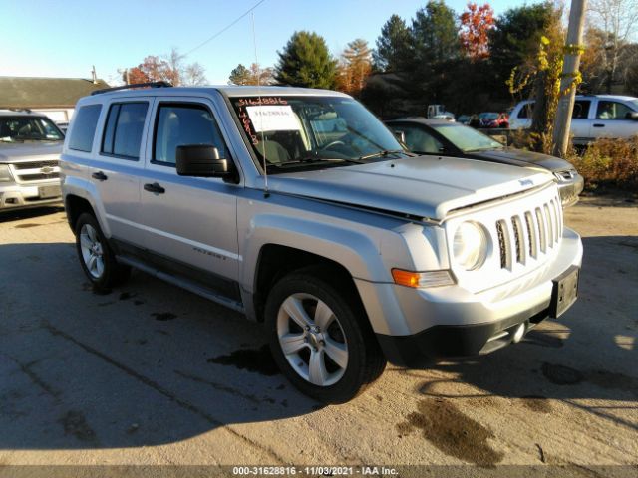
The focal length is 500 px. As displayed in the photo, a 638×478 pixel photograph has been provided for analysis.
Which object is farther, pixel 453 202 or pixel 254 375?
pixel 254 375

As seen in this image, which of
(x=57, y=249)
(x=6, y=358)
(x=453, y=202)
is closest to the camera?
(x=453, y=202)

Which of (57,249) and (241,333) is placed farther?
(57,249)

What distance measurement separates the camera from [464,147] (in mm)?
8023

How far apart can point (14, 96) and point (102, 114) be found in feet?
199

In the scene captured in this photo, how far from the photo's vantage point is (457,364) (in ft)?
11.7

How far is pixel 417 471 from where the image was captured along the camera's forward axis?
2543mm

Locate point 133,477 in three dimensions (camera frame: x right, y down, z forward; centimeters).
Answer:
(-95, 122, 258)

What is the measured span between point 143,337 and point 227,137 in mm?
1886

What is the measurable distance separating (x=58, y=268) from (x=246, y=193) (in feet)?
13.2

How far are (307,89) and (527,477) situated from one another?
3.24m

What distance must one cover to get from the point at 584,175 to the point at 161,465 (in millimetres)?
9868

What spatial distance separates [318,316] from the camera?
2990 millimetres

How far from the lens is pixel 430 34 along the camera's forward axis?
57.5 m

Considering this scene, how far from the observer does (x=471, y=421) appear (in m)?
2.92

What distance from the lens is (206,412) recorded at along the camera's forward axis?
3100mm

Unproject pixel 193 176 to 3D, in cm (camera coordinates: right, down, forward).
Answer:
(-88, -44, 353)

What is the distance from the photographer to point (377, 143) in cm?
408

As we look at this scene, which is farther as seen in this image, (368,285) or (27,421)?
(27,421)

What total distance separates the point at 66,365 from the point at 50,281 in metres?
2.36

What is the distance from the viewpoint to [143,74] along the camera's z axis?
6825 cm

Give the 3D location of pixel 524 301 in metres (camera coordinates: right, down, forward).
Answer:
(1.09, 0.33, 2.67)

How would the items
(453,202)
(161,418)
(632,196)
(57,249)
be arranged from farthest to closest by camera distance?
1. (632,196)
2. (57,249)
3. (161,418)
4. (453,202)
